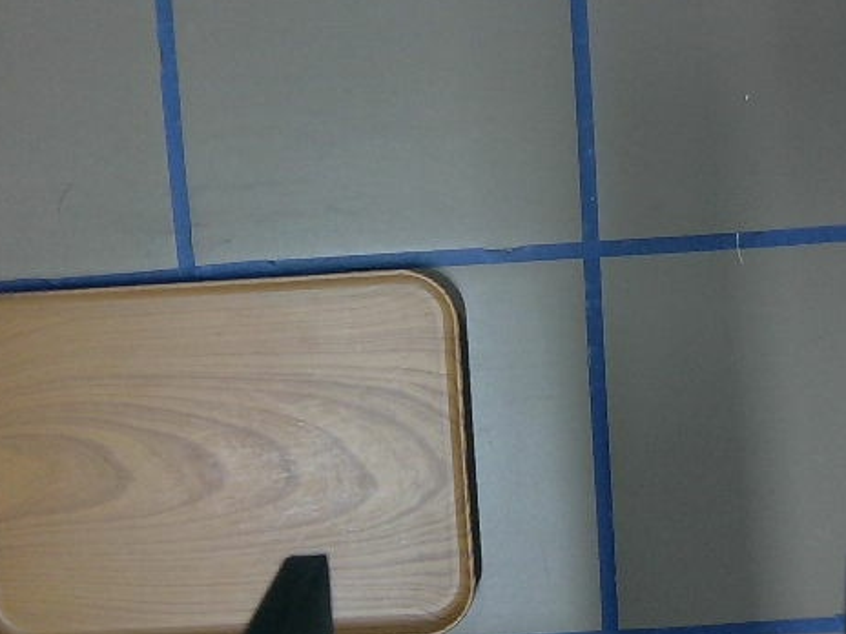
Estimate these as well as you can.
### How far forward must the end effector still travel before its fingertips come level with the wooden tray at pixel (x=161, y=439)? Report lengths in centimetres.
Approximately 34.6 cm.

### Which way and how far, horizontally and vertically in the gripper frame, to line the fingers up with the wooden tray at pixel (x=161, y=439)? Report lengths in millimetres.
229 mm to the left and 84 mm down.

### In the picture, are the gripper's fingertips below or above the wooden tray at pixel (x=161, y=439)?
Below.

